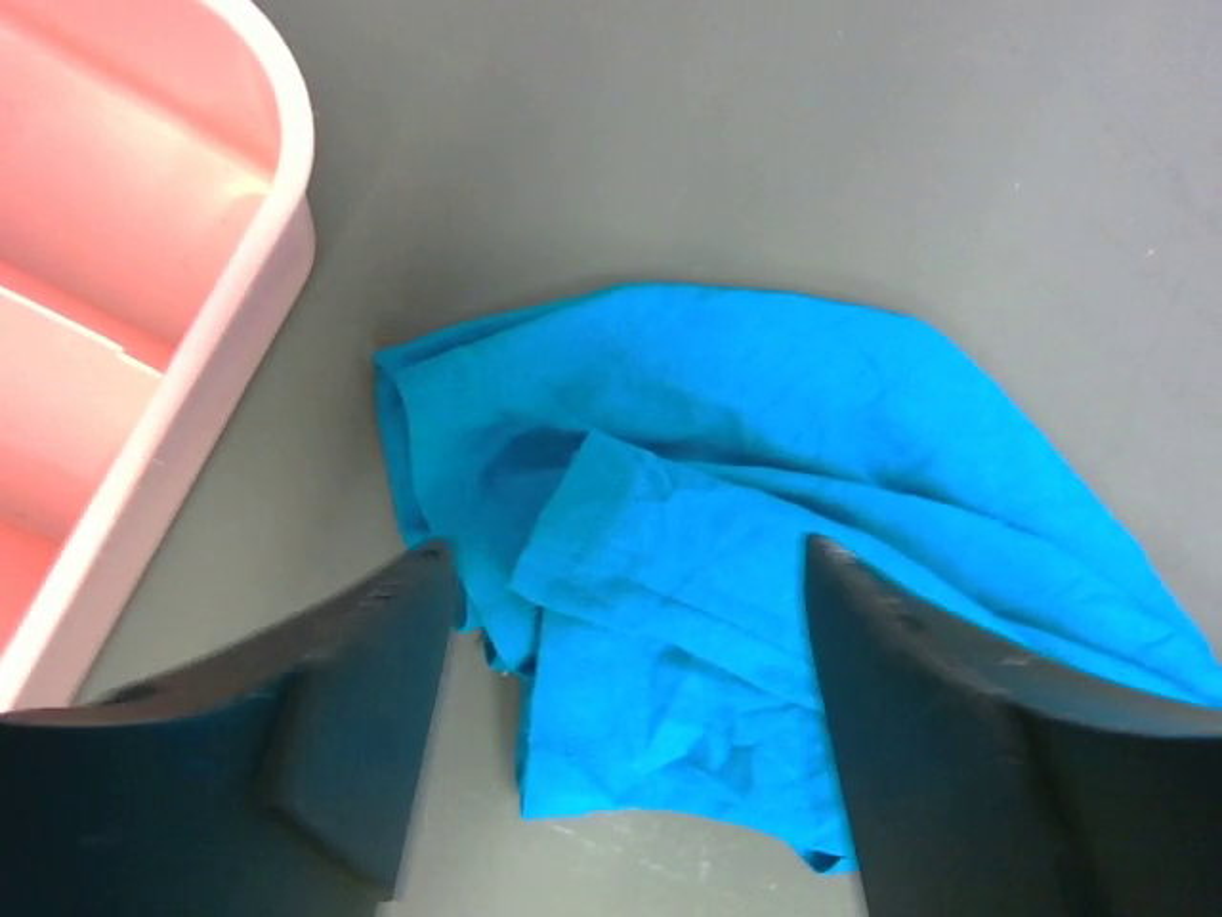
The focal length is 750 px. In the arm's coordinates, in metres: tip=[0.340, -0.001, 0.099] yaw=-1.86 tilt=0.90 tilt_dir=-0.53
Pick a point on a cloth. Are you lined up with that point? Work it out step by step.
Cloth: pixel (625, 457)
Where the gripper would land, going straight down: (573, 531)
Gap right in the picture ≈ 0.015 m
Gap up in the picture ≈ 0.019 m
Picture right, in the arm's axes = (cos(yaw), sin(yaw)) = (cos(-1.86), sin(-1.86)) = (-0.285, -0.958)
Picture up, in the arm's axes = (-sin(yaw), cos(yaw)) = (0.958, -0.285)
Move = gap right * picture right + gap up * picture up = 0.015 * (-0.285, -0.958) + 0.019 * (0.958, -0.285) = (0.014, -0.020) m
Target = tip + move = (0.340, -0.001) + (0.014, -0.020) = (0.354, -0.021) m
Length of the move = sqrt(0.014^2 + (-0.020)^2) = 0.024 m
Lined up (within 0.02 m)? 0.024 >= 0.02, so no
